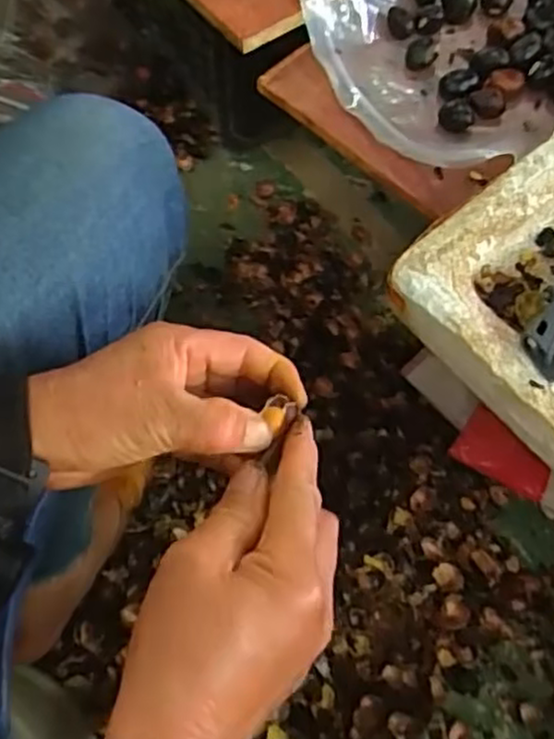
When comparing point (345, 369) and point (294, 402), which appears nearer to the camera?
point (294, 402)

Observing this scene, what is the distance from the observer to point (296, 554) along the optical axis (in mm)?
303

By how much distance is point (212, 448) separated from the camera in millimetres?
335

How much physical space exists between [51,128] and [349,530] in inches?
18.01

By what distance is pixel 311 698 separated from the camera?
66.0 cm

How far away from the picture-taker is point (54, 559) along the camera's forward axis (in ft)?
1.951

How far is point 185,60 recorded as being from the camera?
36.13 inches

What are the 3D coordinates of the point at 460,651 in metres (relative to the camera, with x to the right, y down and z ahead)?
(0.164, 0.251, 0.707)

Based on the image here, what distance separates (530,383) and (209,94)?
69.2cm

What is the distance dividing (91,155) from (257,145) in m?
0.578

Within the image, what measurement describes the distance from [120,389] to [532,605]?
53.9 cm

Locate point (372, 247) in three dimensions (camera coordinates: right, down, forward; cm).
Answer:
(11.5, -15.1, 88.1)

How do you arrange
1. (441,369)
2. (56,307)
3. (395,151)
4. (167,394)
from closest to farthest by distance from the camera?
(167,394)
(56,307)
(395,151)
(441,369)

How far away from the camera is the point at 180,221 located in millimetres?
459

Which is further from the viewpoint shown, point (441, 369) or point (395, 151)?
point (441, 369)

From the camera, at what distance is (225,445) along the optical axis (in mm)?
337

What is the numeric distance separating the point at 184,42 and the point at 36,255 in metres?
0.622

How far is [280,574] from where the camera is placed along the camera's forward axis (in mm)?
298

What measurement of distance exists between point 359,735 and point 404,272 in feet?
1.499

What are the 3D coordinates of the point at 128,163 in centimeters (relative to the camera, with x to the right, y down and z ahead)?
(-8.7, -12.2, 41.3)

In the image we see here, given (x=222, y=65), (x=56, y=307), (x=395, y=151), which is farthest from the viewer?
(x=222, y=65)

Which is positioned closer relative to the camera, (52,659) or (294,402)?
(294,402)

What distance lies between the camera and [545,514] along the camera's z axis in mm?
744
